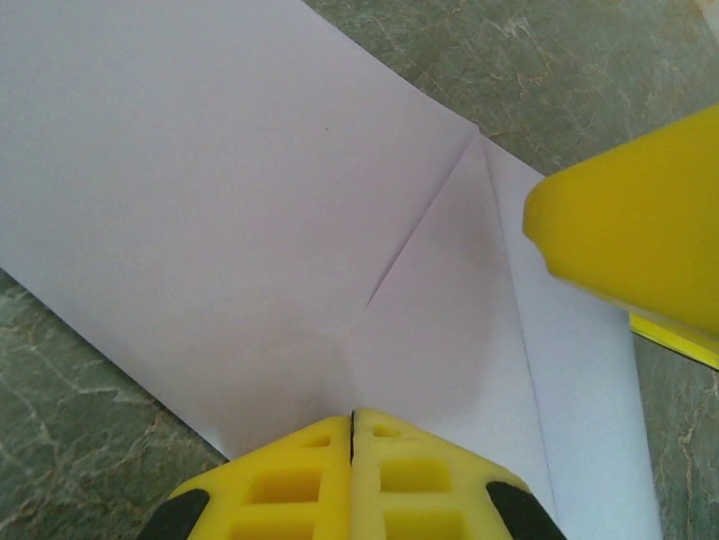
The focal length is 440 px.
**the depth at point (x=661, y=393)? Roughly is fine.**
0.18 m.

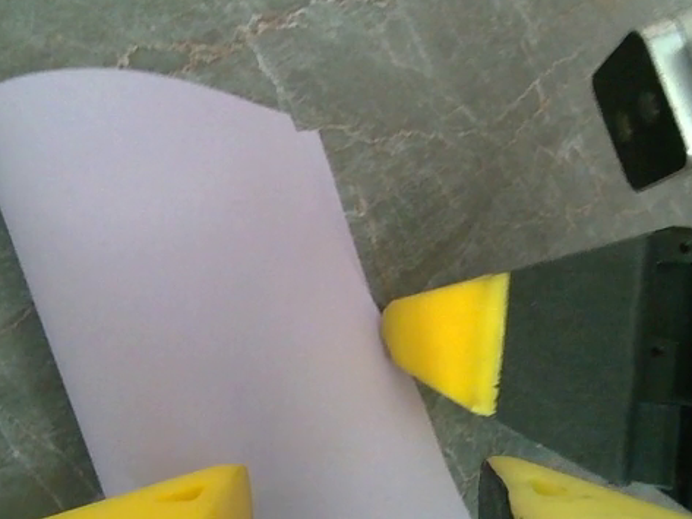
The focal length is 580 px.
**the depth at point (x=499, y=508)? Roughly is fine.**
0.08 m.

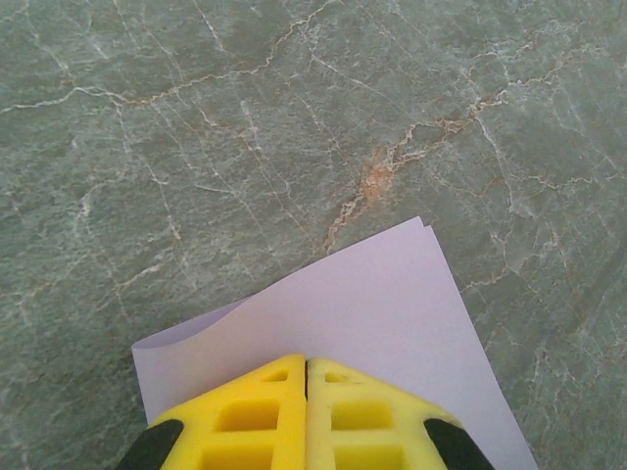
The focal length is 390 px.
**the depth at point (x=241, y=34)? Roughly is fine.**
0.11 m.

